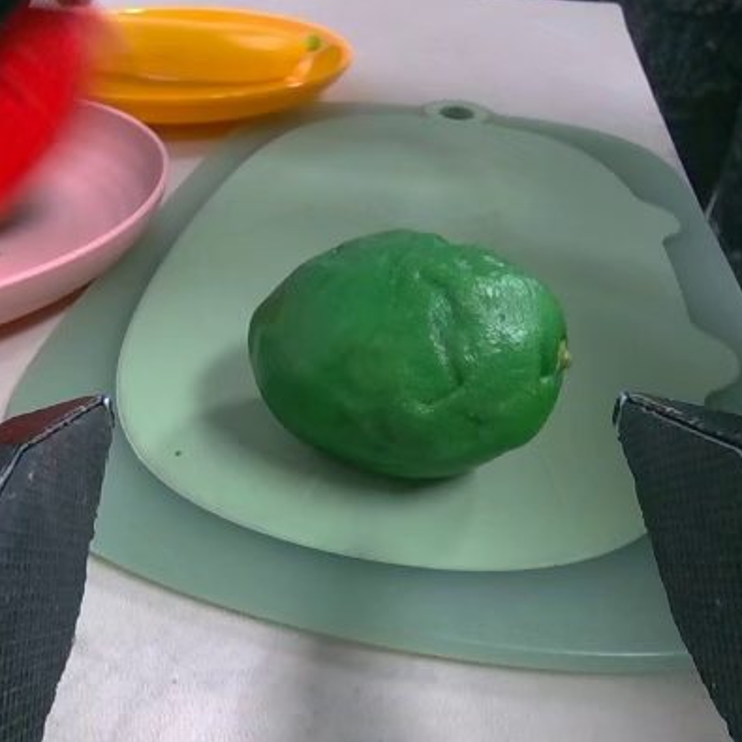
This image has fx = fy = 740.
**Can you estimate how wide the green fruit seen at <408, 354> actually is?**
6.3 cm

**Which has more distance from the camera: the green fruit seen at <408, 354> or the banana seen at <310, 42>?**
the banana

**If you stretched a string from the green fruit seen at <408, 354> straight to the banana seen at <310, 42>, how long would it be?**
34.0 cm

